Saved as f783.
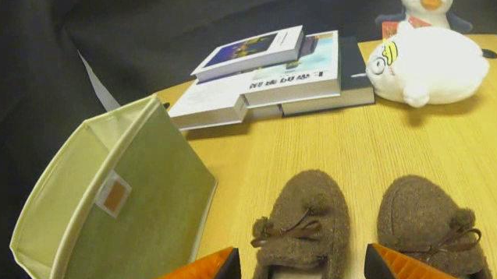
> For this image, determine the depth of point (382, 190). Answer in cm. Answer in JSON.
{"result_cm": 25.6}
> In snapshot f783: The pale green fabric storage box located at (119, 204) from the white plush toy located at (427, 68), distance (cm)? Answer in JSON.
{"result_cm": 40.9}
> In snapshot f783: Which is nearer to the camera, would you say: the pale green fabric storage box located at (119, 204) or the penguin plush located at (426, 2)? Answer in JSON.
{"result": "pale green fabric storage box"}
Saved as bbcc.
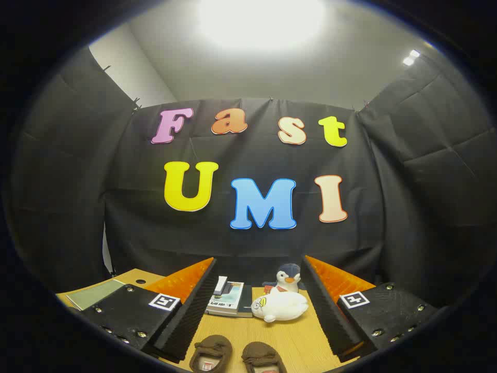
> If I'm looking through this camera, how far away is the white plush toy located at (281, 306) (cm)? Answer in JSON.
{"result_cm": 39.5}
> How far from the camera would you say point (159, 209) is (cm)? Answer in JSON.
{"result_cm": 90.4}
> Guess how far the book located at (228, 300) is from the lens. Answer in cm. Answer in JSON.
{"result_cm": 46.4}
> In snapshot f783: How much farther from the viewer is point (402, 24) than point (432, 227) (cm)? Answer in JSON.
{"result_cm": 20.6}
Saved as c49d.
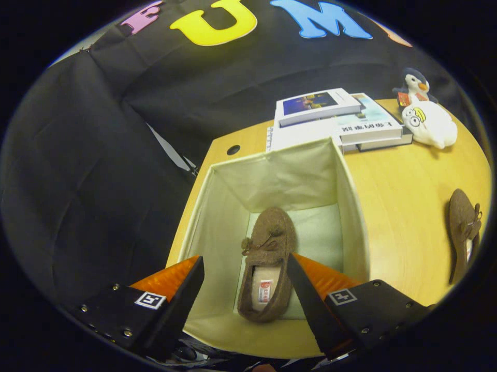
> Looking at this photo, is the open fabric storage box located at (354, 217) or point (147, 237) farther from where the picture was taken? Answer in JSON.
{"result": "point (147, 237)"}
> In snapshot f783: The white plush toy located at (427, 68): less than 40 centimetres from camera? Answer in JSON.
{"result": true}
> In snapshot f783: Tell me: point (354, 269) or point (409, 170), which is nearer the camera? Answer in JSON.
{"result": "point (354, 269)"}
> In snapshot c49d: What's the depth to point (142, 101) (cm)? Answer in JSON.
{"result_cm": 65.4}
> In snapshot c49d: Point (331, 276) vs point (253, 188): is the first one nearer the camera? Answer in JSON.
{"result": true}
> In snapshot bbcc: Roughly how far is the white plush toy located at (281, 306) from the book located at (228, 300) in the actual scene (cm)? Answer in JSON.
{"result_cm": 18.8}
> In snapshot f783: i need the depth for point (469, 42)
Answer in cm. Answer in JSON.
{"result_cm": 24.5}
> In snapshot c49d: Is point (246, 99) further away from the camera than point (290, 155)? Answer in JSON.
{"result": true}
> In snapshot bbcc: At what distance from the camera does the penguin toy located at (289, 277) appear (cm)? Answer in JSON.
{"result_cm": 52.6}
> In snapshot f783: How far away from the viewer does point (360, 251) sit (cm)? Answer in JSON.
{"result_cm": 21.7}
